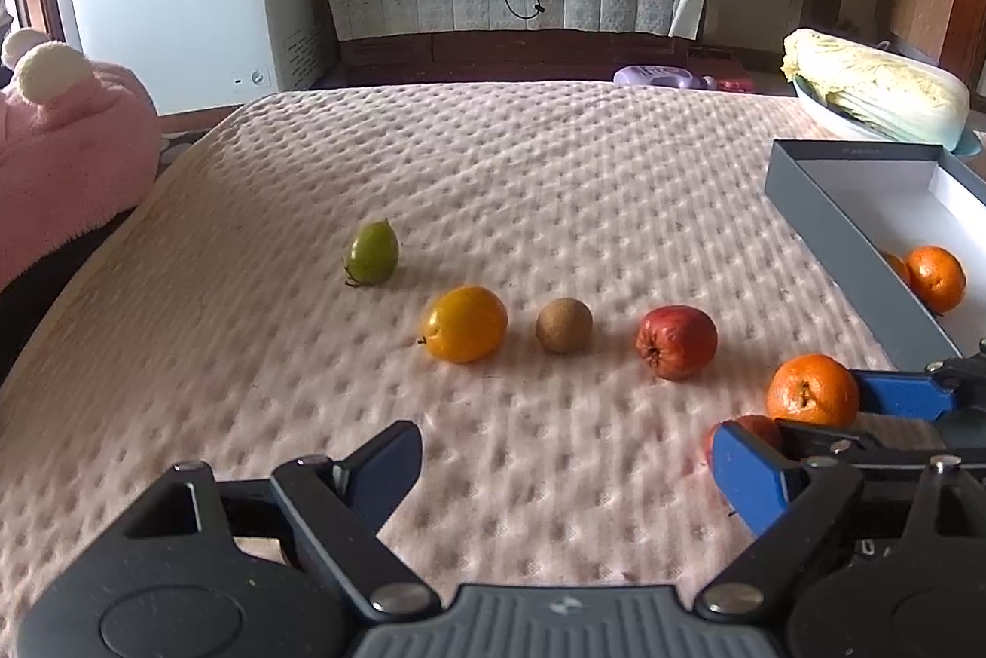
direct distance the box located at (885, 195)–the red fruit located at (676, 338): 26.9 cm
the red fruit located at (676, 338) measured width: 3.3 cm
greater camera distance (the orange located at (810, 390), the box located at (885, 195)): the box
